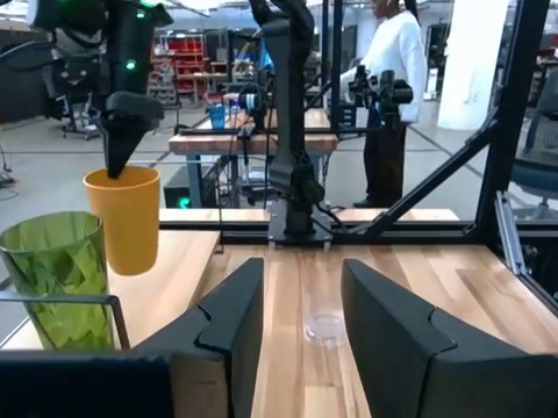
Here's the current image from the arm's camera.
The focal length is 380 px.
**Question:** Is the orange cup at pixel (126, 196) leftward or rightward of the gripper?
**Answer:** Should be left.

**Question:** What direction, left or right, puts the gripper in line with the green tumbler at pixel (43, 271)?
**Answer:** From what I can see, left.

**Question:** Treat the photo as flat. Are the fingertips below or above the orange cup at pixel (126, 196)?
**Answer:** In the photo, the fingertips are below the orange cup at pixel (126, 196).

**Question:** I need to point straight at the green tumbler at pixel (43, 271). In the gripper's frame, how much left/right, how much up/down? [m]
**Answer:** It's 0.212 m to the left and 0.104 m down.

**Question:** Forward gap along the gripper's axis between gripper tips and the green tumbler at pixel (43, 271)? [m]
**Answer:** 0.191 m.

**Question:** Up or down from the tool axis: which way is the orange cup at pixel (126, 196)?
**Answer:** For pointing at the orange cup at pixel (126, 196), the required vertical shift in the end effector's frame is down.

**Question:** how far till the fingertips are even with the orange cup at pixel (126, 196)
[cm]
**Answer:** The orange cup at pixel (126, 196): 30.8 cm.

